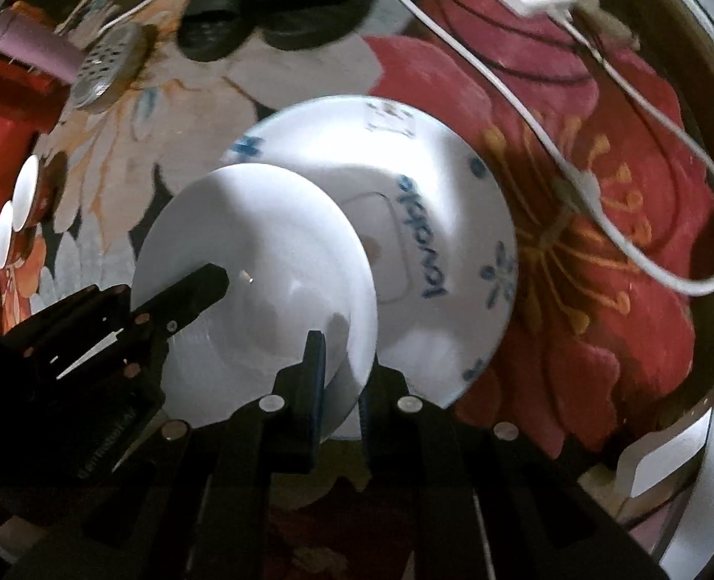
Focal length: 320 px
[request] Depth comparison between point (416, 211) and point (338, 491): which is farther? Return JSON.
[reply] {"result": "point (338, 491)"}
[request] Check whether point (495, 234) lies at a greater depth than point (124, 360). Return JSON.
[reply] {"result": true}
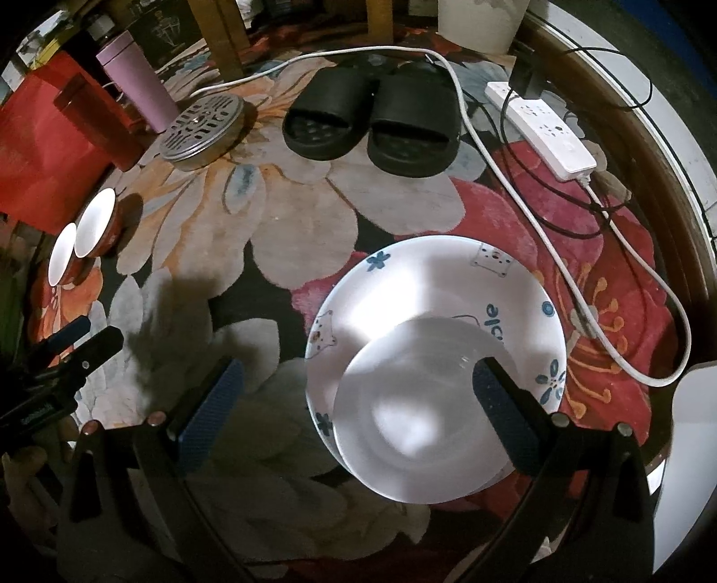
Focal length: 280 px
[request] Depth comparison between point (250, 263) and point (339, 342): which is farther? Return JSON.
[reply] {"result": "point (250, 263)"}
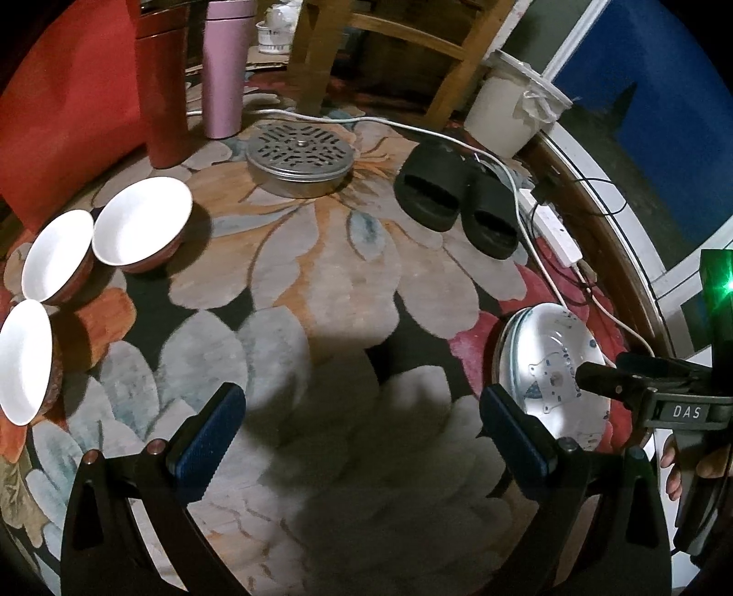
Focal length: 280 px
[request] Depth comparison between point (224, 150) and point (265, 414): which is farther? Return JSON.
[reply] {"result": "point (224, 150)"}
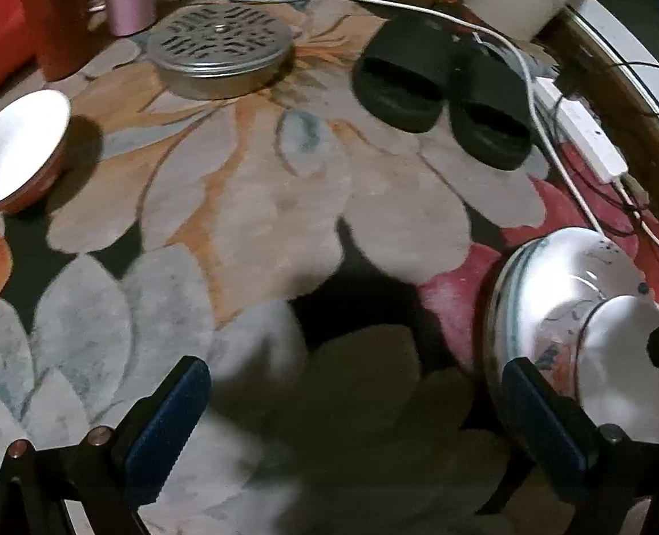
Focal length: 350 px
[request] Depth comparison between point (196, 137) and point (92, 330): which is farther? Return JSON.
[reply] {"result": "point (196, 137)"}
